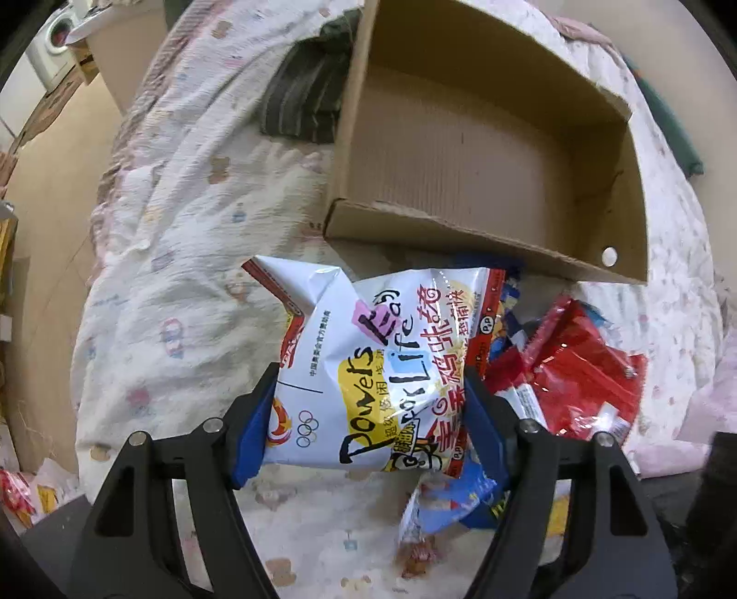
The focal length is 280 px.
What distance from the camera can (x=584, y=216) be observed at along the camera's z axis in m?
0.242

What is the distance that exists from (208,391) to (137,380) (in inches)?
2.30

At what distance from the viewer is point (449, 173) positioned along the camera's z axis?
22.3 cm

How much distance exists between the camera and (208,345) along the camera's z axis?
164mm

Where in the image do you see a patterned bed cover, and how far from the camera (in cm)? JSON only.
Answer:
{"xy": [184, 276], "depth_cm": 16.6}

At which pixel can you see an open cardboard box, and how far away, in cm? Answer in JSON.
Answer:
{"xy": [484, 152], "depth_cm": 23.2}

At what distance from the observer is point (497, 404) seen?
8.3 centimetres

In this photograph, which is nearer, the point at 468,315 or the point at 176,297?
the point at 468,315

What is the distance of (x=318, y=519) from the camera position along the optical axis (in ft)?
0.486

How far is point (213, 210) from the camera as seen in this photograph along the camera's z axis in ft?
0.596

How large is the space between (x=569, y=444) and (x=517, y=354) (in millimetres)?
113

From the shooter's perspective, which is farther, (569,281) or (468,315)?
(569,281)

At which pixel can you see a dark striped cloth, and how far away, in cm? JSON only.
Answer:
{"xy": [303, 92], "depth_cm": 18.5}

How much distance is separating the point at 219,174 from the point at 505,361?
255mm

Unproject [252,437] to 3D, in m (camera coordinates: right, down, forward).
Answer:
(-0.035, 0.042, 0.071)

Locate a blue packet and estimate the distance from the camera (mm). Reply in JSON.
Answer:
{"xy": [455, 497], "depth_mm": 125}

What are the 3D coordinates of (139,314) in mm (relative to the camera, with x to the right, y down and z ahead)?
(-168, 14, 155)

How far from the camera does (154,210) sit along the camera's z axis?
176 mm

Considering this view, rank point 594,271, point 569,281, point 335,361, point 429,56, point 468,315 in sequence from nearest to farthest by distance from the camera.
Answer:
point 335,361
point 468,315
point 594,271
point 429,56
point 569,281

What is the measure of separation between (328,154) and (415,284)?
0.523ft

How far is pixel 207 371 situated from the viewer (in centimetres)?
16.0

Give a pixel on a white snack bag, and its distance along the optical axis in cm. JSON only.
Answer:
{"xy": [368, 368], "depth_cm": 9.1}
